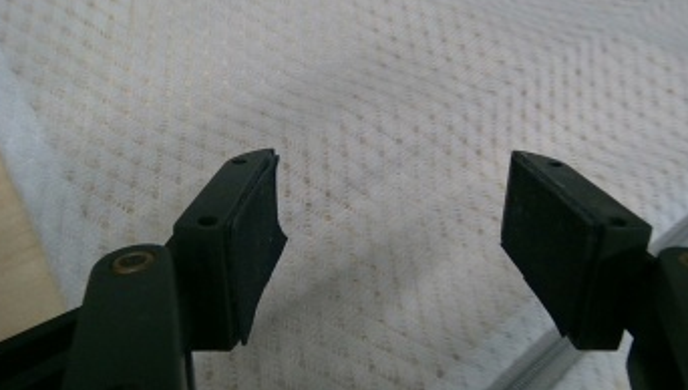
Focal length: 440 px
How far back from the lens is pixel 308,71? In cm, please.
14.4 centimetres.
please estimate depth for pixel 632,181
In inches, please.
6.0 inches.
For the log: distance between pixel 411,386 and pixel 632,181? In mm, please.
108 millimetres.
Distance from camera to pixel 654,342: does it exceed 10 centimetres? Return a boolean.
False
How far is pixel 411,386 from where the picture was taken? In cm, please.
12.1 centimetres.
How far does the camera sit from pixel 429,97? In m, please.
0.149 metres.
